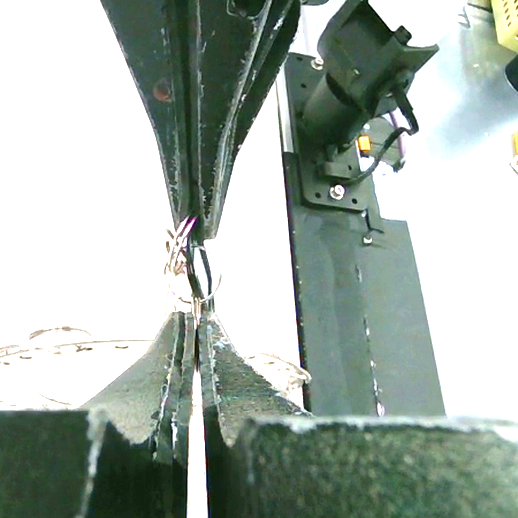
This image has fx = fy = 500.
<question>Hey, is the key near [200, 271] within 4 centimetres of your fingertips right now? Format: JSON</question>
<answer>{"estimate": true}</answer>
